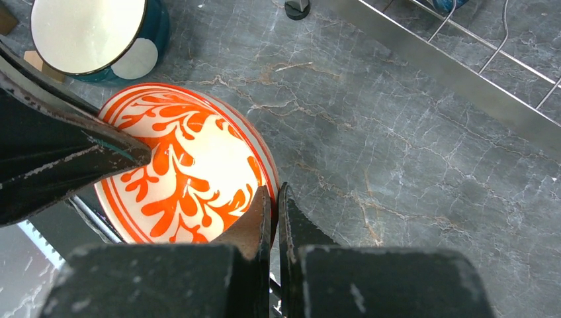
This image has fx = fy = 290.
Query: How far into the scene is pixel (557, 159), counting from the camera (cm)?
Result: around 20.8 centimeters
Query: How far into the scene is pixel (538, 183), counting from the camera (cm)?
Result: around 20.9 centimeters
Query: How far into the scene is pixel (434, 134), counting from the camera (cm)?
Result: around 22.7 centimeters
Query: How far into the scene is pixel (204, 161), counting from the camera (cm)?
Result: around 17.4 centimeters
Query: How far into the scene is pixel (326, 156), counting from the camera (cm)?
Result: around 24.2 centimeters
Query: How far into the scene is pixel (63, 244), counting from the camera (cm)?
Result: around 27.8 centimeters
